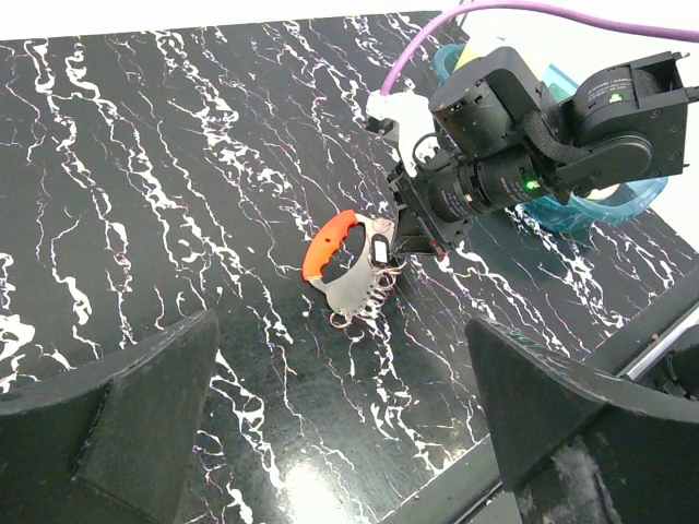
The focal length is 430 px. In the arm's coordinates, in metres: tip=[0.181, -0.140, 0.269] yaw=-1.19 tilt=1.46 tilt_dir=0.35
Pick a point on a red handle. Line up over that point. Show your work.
Red handle: at (326, 245)
Spot straight below the gripper: (271, 453)
Gap right in the image ≈ 0.037 m
Gap up in the image ≈ 0.221 m
Image right, in the arm's axes = (cos(yaw), sin(yaw)) = (cos(-1.19), sin(-1.19)) = (0.372, -0.928)
Image up, in the arm's axes = (-sin(yaw), cos(yaw)) = (0.928, 0.372)
Move = gap right · image right + gap up · image up = 0.037 · (0.372, -0.928) + 0.221 · (0.928, 0.372) = (0.219, 0.048) m
Goal = tip + move = (0.181, -0.140) + (0.219, 0.048) = (0.400, -0.092) m
Length of the move = √(0.219² + 0.048²) = 0.224 m
Already lined up (within 0.02 m)? 0.224 ≥ 0.02, so no
